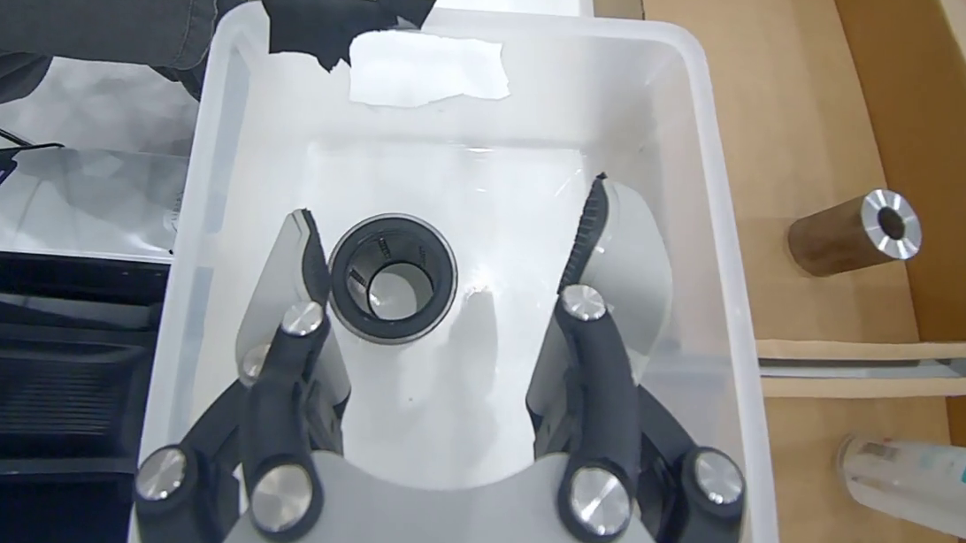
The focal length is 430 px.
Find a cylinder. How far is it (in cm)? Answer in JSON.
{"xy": [855, 233], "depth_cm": 20.8}
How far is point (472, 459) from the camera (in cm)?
21.2
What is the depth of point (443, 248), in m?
0.169
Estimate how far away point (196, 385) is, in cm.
14.1
